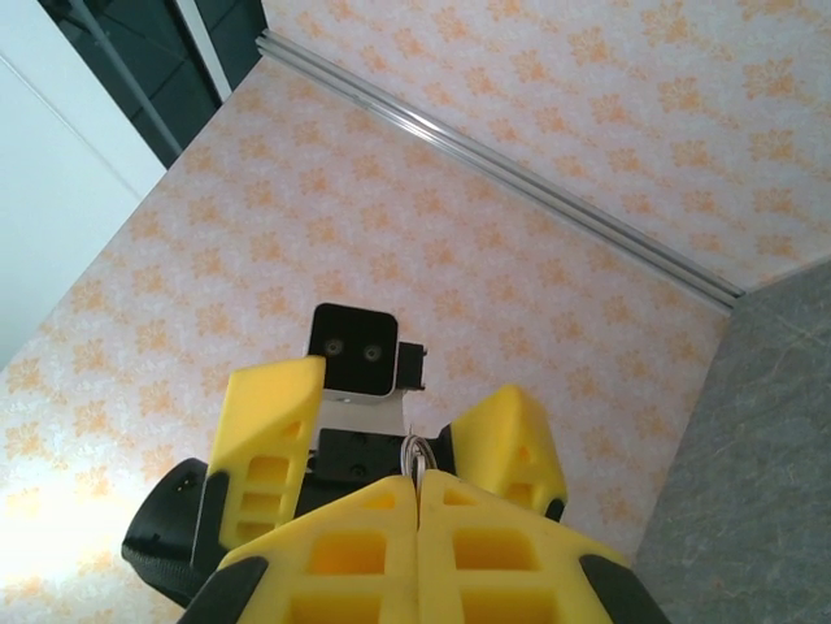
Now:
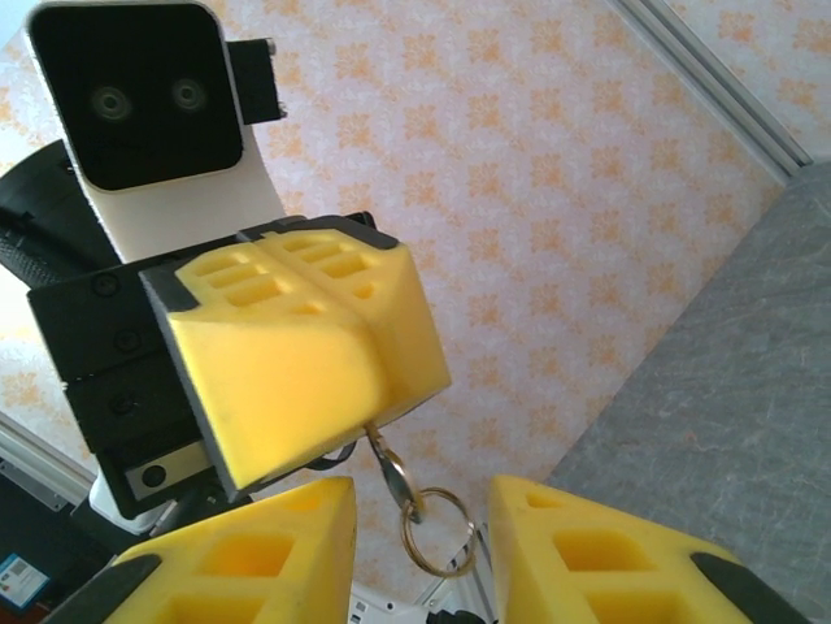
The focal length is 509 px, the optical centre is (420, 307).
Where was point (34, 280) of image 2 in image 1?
moved
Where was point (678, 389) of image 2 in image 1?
[693, 532]
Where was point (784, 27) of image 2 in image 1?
[673, 199]
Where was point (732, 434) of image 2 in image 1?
[755, 571]
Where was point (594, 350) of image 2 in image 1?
[604, 506]
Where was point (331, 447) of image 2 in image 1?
moved
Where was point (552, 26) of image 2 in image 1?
[490, 228]
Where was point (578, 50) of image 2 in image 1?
[516, 241]
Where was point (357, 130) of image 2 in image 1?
hidden
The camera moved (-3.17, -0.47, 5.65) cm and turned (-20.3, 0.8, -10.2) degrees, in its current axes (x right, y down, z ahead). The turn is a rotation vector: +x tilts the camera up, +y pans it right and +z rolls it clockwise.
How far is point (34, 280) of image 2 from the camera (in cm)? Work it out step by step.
In image 1: it moved, so can't triangulate
Depth by eye ≈ 20.1 cm
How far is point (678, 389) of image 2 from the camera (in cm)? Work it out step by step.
In image 1: (693, 532)
Lens distortion: small
Without the rotation = (693, 532) rotated by (20.3, -0.8, 10.2) degrees = (634, 377)
Disparity in x = 634 - 678 = -44 px
Pixels from centre = 634 - 420 = 214 px
Depth = (focal length * move right - pixels from centre * move ahead) / disparity = (509 * (-3.17) - 214 * 5.65) / (-44) = (-1613.53 - 1209.1) / (-44) = -2822.63 / (-44) = 64.2 cm
